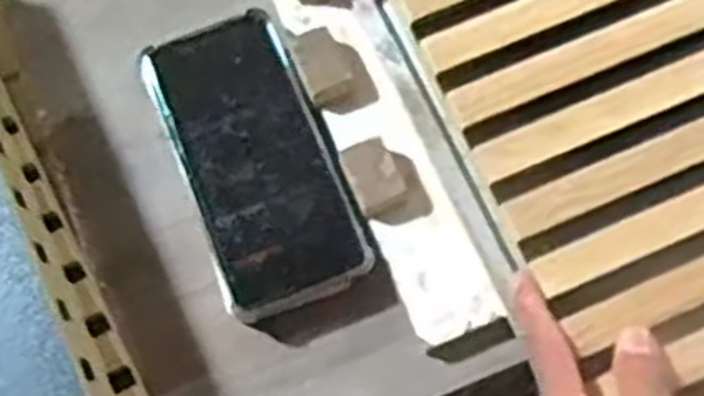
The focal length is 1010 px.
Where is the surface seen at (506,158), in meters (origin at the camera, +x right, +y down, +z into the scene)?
(0.078, -0.020, 0.514)

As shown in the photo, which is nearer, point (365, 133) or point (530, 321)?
point (530, 321)

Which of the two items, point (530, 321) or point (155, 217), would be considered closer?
point (530, 321)

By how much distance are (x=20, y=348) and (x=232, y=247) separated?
121 mm

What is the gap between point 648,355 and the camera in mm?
477

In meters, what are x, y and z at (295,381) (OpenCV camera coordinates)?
(-0.030, 0.097, 0.533)

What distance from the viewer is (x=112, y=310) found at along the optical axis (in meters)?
0.549

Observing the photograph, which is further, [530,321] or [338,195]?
[338,195]

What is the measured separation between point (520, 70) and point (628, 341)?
0.490 feet

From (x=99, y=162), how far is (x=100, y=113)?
29mm

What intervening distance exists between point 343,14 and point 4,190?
0.216 meters

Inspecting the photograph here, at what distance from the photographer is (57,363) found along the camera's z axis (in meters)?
0.452

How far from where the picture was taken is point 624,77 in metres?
0.538

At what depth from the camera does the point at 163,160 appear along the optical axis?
57.3 cm

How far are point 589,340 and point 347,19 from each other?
228mm

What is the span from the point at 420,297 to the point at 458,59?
125mm

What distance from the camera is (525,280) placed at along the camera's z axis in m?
0.500

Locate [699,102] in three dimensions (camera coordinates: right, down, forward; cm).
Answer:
(18.3, -5.0, 53.5)

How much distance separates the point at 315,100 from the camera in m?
0.561

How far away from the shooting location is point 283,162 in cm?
54.4

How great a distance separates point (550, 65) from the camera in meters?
0.535
